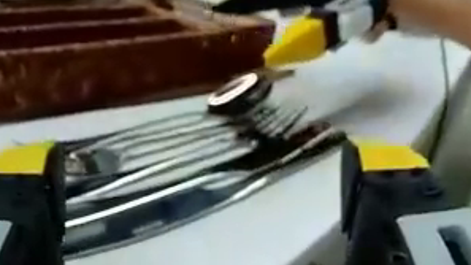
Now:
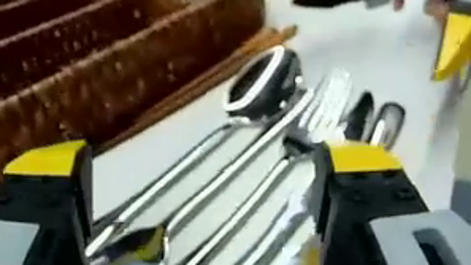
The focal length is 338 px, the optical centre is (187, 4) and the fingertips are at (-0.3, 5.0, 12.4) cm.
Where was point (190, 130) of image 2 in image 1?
[177, 109]
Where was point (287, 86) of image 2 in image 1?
[255, 98]
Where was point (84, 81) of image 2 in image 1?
[111, 56]
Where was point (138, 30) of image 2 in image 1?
[158, 35]
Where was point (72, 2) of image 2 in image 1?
[120, 14]
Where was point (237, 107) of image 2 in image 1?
[216, 102]
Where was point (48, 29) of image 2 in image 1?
[96, 25]
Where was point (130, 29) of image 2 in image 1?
[153, 33]
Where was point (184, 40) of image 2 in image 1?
[193, 52]
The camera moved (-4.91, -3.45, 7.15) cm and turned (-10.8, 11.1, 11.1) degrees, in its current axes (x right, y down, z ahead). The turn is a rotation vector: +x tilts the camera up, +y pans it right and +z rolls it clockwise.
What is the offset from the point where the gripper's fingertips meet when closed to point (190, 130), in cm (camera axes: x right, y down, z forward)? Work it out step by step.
Same point in image 1: (177, 109)
Lens distortion: small
Without the rotation = (177, 109) rotated by (10.8, -11.1, -11.1) degrees = (126, 50)
Shift in y = 50 - 130 = -80 px
Pixels from centre = 50 - 4 = 46 px
Depth = (focal length * move down - pixels from centre * move ahead) / shift = (338 * (-3.45) - 46 * 7.15) / (-80) = (-1166.1 - 328.9) / (-80) = -1495 / (-80) = 18.7 cm
Right of the camera: about 0.1 cm
Down from the camera: about 7.4 cm
Offset = (right, down, depth) - fingertips = (0.1, 7.4, 18.7) - (-0.3, 5.0, 12.4) = (0.4, 2.4, 6.3) cm
Between the fingers? no
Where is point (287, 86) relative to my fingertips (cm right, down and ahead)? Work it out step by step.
Same point in image 1: (255, 98)
Lens distortion: small
Without the rotation = (255, 98) rotated by (10.8, -11.1, -11.1) degrees = (198, 23)
Shift in x = 198 - 287 = -89 px
Pixels from centre = 198 - 187 = 11 px
Depth = (focal length * move right - pixels from centre * move ahead) / shift = (338 * (-4.91) - 11 * 7.15) / (-89) = (-1659.58 - 78.65) / (-89) = -1738.23 / (-89) = 19.5 cm
Right of the camera: about 6.1 cm
Down from the camera: about 5.0 cm
Offset = (right, down, depth) - fingertips = (6.1, 5.0, 19.5) - (-0.3, 5.0, 12.4) = (6.4, 0.0, 7.1) cm
Between the fingers? no
